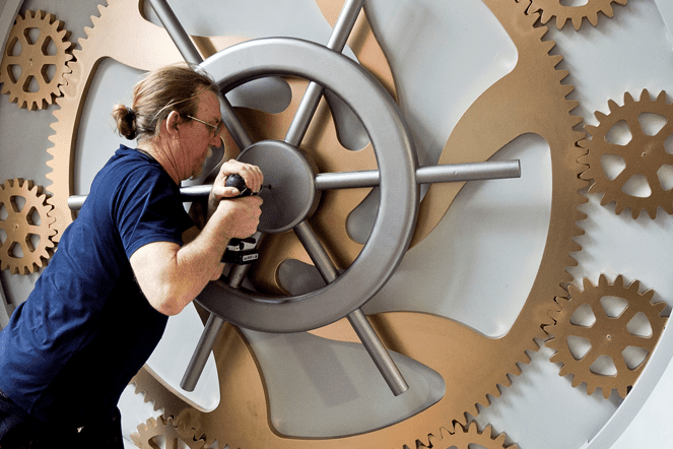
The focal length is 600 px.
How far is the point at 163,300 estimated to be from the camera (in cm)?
89

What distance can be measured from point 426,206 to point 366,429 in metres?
0.46

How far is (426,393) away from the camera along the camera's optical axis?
1147 millimetres

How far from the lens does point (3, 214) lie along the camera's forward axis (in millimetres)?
1564

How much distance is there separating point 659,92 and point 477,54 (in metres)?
0.29

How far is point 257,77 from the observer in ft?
3.74

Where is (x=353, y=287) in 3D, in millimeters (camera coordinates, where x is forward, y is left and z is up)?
(1065, -30, -113)

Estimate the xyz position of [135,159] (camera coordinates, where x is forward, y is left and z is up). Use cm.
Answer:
(101, 34, 11)

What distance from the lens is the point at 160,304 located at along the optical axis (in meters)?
0.89

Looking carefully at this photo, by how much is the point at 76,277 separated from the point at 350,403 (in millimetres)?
575

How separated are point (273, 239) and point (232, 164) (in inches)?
8.9

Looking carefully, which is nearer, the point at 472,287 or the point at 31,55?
the point at 472,287

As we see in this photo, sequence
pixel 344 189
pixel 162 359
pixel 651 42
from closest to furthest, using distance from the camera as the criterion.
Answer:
pixel 651 42 → pixel 344 189 → pixel 162 359

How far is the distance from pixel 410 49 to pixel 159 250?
0.57 meters

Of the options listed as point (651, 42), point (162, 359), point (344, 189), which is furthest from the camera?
point (162, 359)

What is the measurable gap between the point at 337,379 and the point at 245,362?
200 millimetres

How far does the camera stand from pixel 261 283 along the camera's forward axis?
1230 millimetres

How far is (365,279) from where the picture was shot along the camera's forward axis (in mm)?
1055

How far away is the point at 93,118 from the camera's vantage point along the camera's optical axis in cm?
140

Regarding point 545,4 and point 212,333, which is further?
point 212,333

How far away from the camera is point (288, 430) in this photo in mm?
1256

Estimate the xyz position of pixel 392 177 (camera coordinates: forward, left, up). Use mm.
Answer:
(1023, -95, 80)
